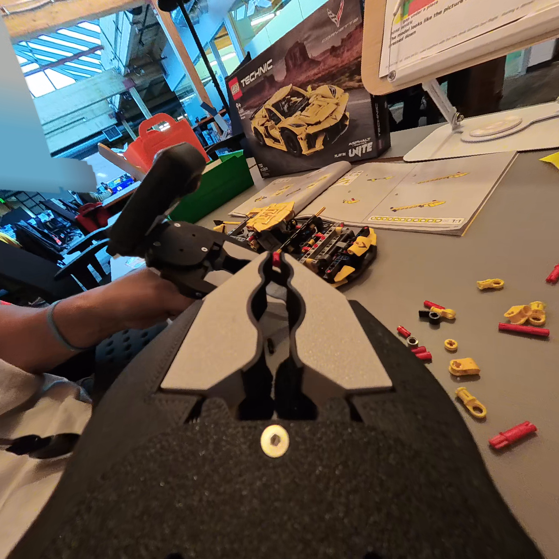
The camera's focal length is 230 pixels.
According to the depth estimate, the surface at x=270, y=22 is 427.8 centimeters from the camera.
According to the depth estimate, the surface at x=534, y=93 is 199.7 centimeters from the camera.
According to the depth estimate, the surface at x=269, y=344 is 23.4 centimeters from the camera.
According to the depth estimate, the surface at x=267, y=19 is 459.1 centimeters from the camera.
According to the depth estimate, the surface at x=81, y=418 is 25.4 centimeters from the camera.
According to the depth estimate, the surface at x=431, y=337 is 18.1 centimeters from the camera.
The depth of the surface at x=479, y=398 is 14.2 centimeters.
